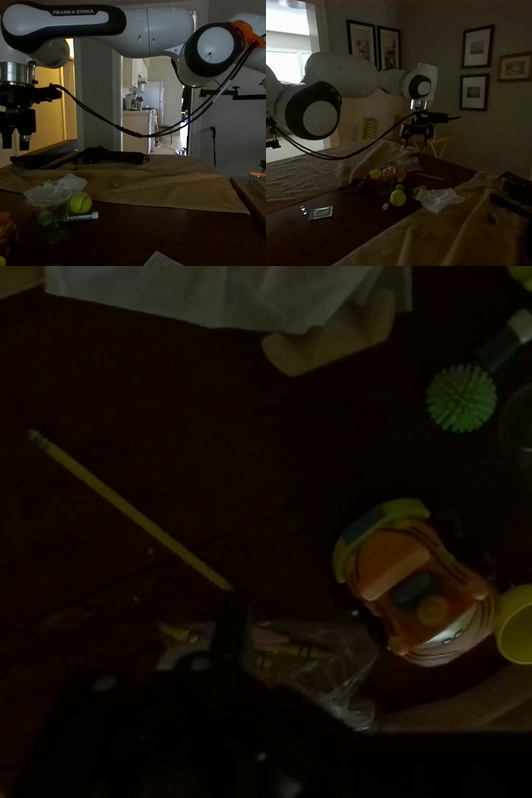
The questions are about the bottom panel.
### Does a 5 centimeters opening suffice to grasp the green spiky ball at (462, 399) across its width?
Yes.

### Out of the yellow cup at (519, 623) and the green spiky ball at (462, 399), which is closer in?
The green spiky ball.

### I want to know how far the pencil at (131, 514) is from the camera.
Roughly 34.9 centimeters.

